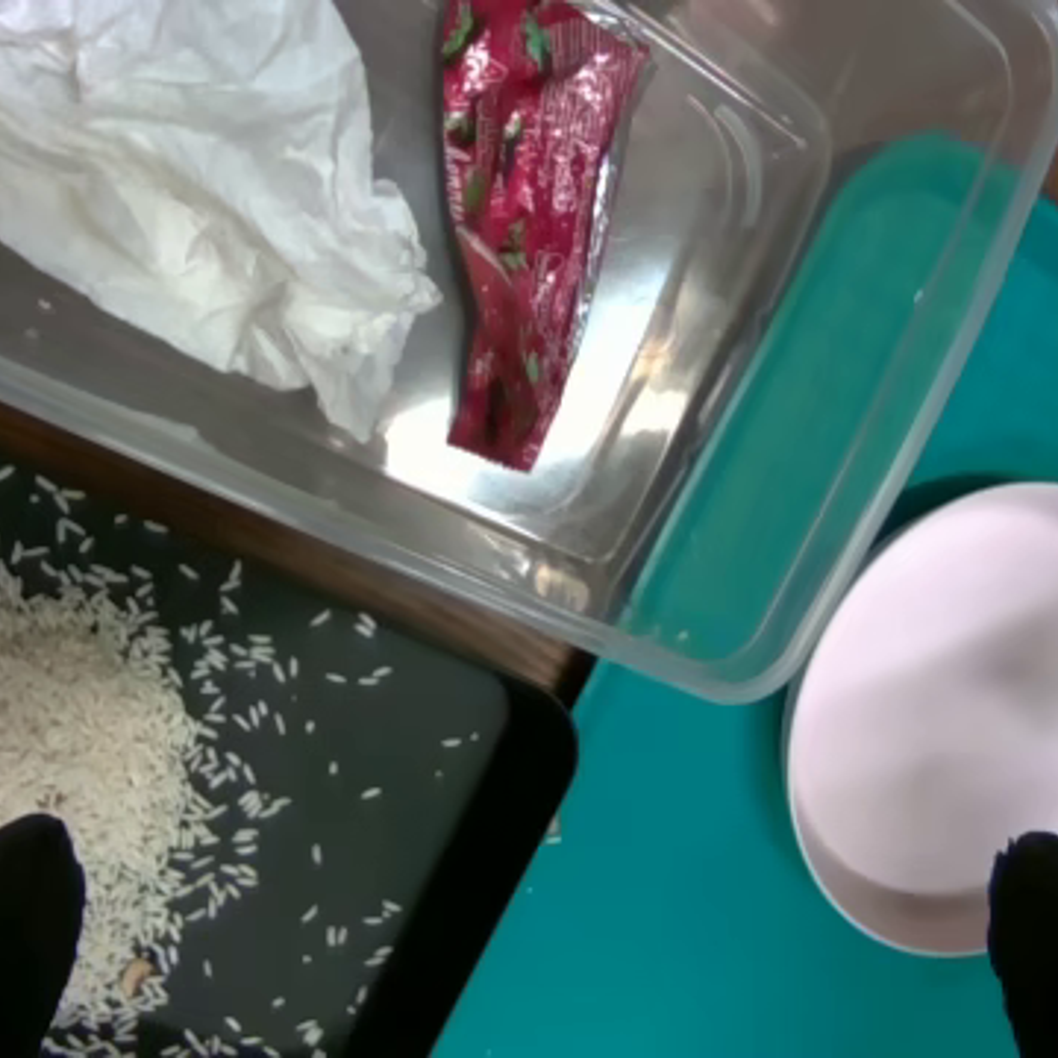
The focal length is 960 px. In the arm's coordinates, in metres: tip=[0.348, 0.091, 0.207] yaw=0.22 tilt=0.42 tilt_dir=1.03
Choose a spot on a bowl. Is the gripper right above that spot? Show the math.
Bowl: at (991, 700)
Spot straight below the gripper: (336, 542)
Offset right in the picture ≈ 0.257 m
Offset up in the picture ≈ -0.076 m
Picture right, in the arm's axes = (cos(yaw), sin(yaw)) = (cos(0.22), sin(0.22)) = (0.976, 0.218)
Picture up, in the arm's axes = (-sin(yaw), cos(yaw)) = (-0.218, 0.976)
Move = offset right * picture right + offset up * picture up = 0.257 * (0.976, 0.218) + (-0.076) * (-0.218, 0.976) = (0.267, -0.018) m
New position = tip + move = (0.348, 0.091) + (0.267, -0.018) = (0.615, 0.073) m
Distance to move = sqrt(0.267^2 + (-0.018)^2) = 0.268 m
Lined up (within 0.02 m)? 0.268 >= 0.02, so no
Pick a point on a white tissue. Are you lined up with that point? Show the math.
White tissue: at (142, 130)
Spot straight below the gripper: (336, 542)
Offset right in the picture ≈ -0.047 m
Offset up in the picture ≈ 0.108 m
Picture right, in the arm's axes = (cos(yaw), sin(yaw)) = (cos(0.22), sin(0.22)) = (0.976, 0.218)
Picture up, in the arm's axes = (-sin(yaw), cos(yaw)) = (-0.218, 0.976)
Move = offset right * picture right + offset up * picture up = -0.047 * (0.976, 0.218) + 0.108 * (-0.218, 0.976) = (-0.069, 0.095) m
New position = tip + move = (0.348, 0.091) + (-0.069, 0.095) = (0.279, 0.186) m
Distance to move = sqrt((-0.069)^2 + 0.095^2) = 0.117 m
Lined up (within 0.02 m)? 0.117 >= 0.02, so no
